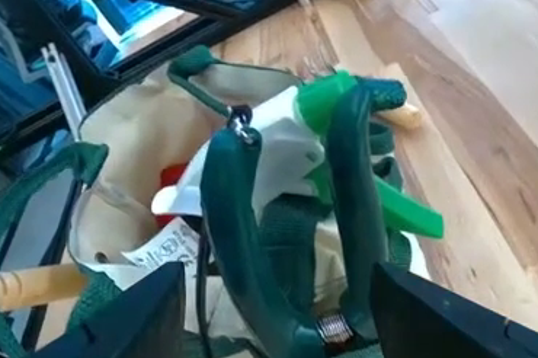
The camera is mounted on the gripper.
1. Please give the horizontal and the vertical move that line up the jaws with the wooden tool handle at (x=26, y=287).
left: 10.1 cm; down: 4.8 cm
2. Relative to where the hand is now, is the bag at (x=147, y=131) left or right?
left
3. Distance the end effector must still advance to draw even with the wooden tool handle at (x=26, y=287)?
7.4 cm
4. How far forward, along the gripper's axis, is the bag from the tips of the jaws?
18.5 cm
